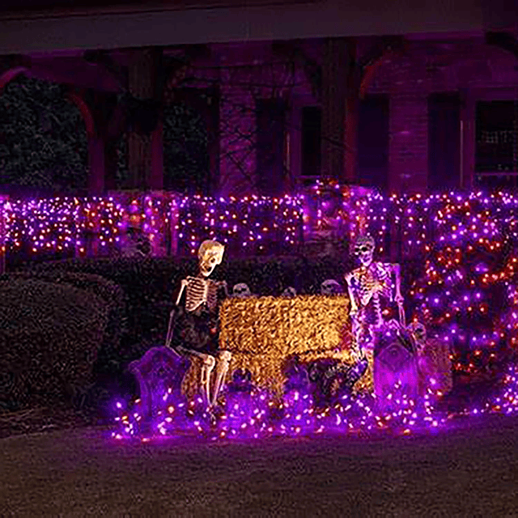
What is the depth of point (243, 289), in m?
11.56
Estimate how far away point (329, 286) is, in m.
11.83
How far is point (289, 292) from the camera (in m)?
11.54
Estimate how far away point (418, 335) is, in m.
11.48
